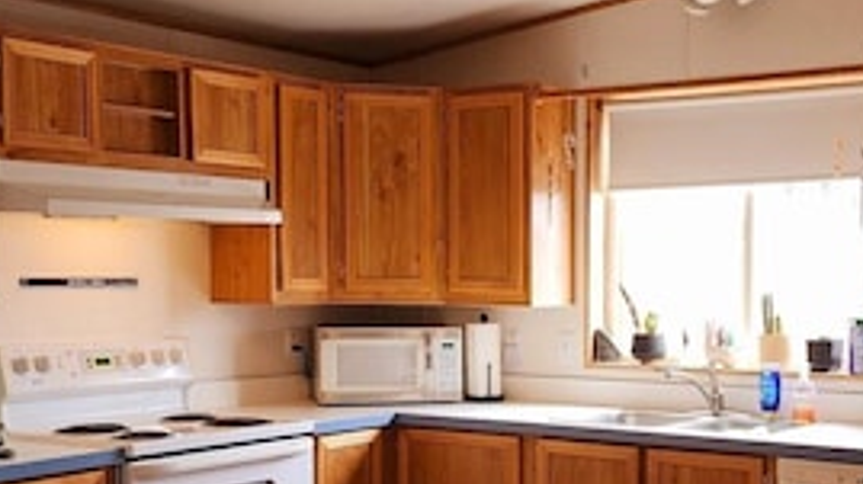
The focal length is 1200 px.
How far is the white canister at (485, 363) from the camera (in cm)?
465.6
